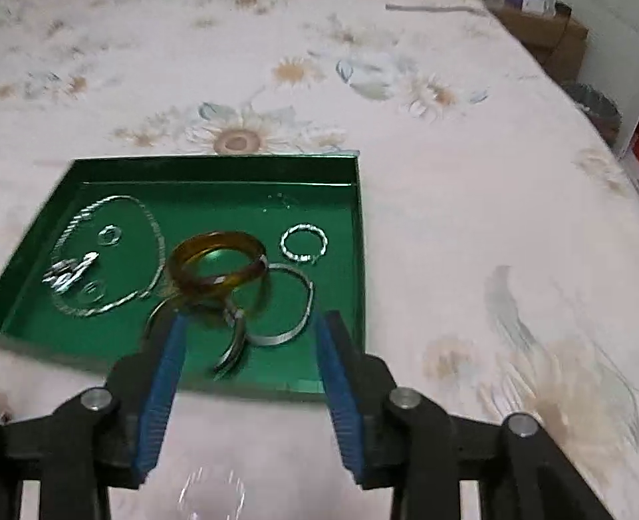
From the camera's point of view, is the spot at pixel (158, 204) more than 90cm away?
no
From the camera's point of view, is the spot at pixel (464, 268) more than 13cm away?
yes
From the camera's point of view, is the spot at pixel (300, 151) more than 56cm away?
no
From the camera's point of view, is the spot at pixel (434, 218) more than 70cm away?
no
From the camera's point of view, is the spot at pixel (131, 208) more than 81cm away?
no
From the camera's point of view, is the spot at pixel (500, 199) more than 30cm away?
yes
Next, the distance between the spot at pixel (158, 204) and the spot at pixel (368, 222). Give it in cm.
20.1cm
